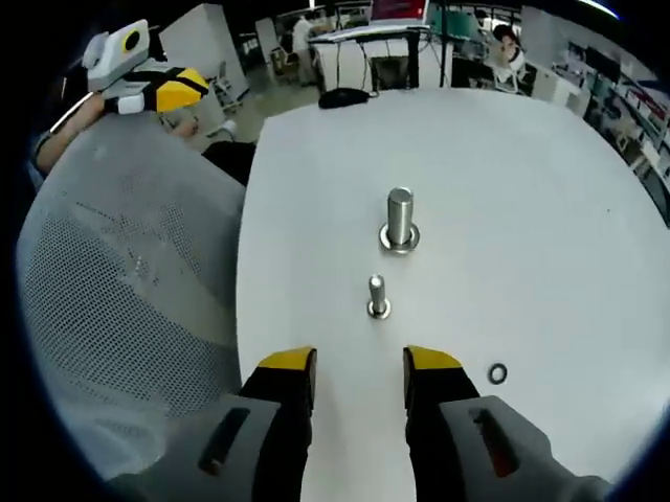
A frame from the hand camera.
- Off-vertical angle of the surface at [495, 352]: 90°
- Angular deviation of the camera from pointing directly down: 34°
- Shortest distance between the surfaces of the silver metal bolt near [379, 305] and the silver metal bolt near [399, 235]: 40 millimeters
